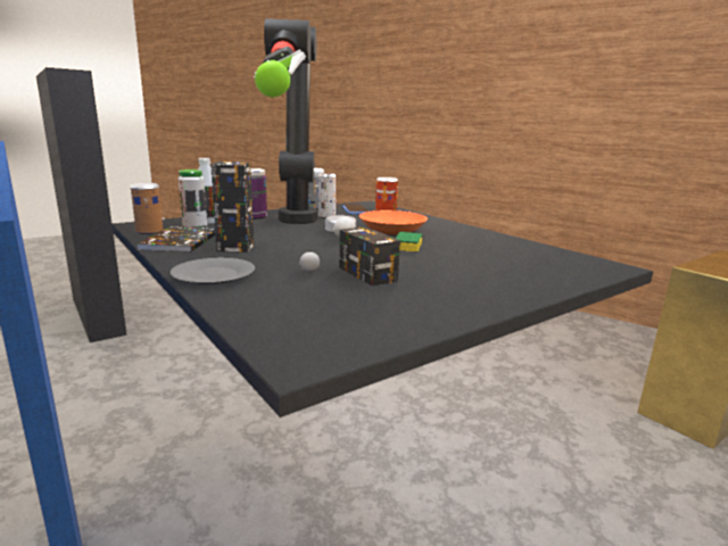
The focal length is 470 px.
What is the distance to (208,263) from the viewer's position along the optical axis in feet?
3.121

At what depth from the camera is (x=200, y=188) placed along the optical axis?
1253mm

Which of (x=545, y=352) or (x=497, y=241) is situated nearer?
(x=497, y=241)

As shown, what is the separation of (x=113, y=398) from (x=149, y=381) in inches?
7.17

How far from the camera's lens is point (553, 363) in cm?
260.3

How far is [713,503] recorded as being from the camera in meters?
1.659

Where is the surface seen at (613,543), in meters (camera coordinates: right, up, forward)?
(0.787, -0.851, 1.486)

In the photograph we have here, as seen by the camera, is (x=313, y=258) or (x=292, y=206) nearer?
(x=313, y=258)

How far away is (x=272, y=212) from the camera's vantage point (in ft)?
5.054

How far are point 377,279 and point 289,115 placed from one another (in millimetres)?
689

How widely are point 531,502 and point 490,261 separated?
1.041 meters

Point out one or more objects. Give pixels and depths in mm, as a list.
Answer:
- jar (192, 198): 1245 mm
- bowl (395, 218): 1391 mm
- book (178, 239): 1110 mm
- can (147, 208): 1182 mm

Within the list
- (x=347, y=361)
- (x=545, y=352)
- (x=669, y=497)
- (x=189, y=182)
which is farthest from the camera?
(x=545, y=352)

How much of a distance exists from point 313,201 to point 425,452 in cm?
107.3

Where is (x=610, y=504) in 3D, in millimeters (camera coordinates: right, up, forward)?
(856, -804, 1639)

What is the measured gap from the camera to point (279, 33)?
1027mm

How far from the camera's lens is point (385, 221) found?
54.50 inches

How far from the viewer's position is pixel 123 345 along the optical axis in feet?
8.671
